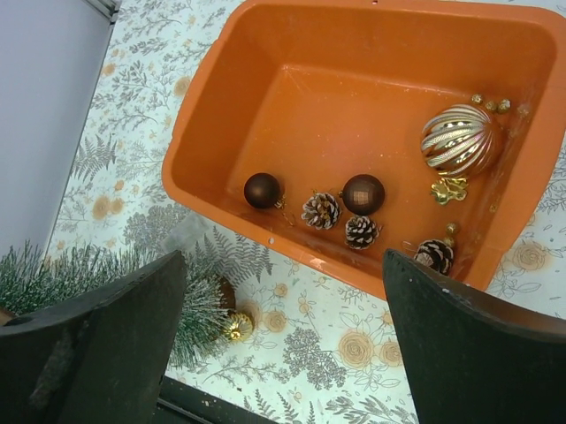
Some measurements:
the gold glitter bauble at (240,327) offset from gripper (L/R)	6 centimeters to the left
lateral correction for the dark red bauble at (364,190)	right
the gold glitter bauble at (240,327) axial distance ahead of gripper	9 centimeters
